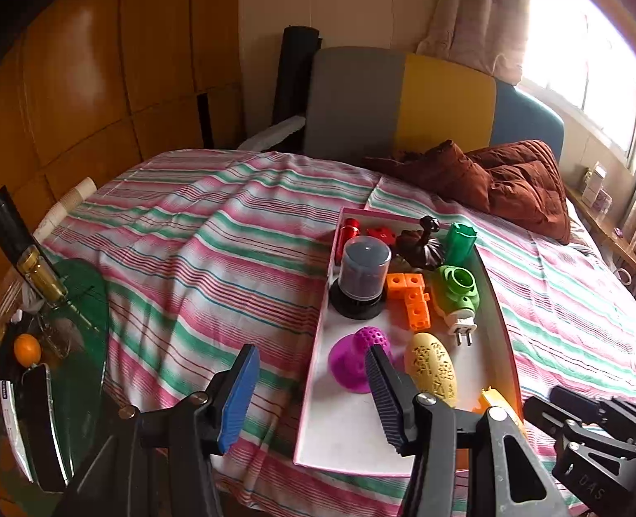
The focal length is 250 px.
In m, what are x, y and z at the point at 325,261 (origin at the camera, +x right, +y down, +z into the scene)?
(0.009, 0.004, 0.304)

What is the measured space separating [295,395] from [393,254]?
199 millimetres

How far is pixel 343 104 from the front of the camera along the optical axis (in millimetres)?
890

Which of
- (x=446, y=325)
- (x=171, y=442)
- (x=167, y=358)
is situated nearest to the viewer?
(x=171, y=442)

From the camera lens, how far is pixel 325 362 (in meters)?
0.204

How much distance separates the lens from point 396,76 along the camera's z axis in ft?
2.492

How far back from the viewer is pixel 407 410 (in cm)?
6.7

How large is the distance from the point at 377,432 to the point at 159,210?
1.538 ft

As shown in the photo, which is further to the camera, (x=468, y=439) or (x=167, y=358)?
(x=167, y=358)

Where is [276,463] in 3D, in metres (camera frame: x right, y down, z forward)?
(-0.030, 0.150, 0.141)

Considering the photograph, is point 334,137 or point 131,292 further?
point 334,137

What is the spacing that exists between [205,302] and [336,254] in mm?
154

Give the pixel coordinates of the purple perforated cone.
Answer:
(361, 360)

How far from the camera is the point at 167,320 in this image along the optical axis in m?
0.227

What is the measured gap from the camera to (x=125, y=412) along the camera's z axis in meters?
0.055

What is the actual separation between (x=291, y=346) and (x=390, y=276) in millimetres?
122

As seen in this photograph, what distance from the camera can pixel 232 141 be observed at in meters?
1.277

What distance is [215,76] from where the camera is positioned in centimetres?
95.0
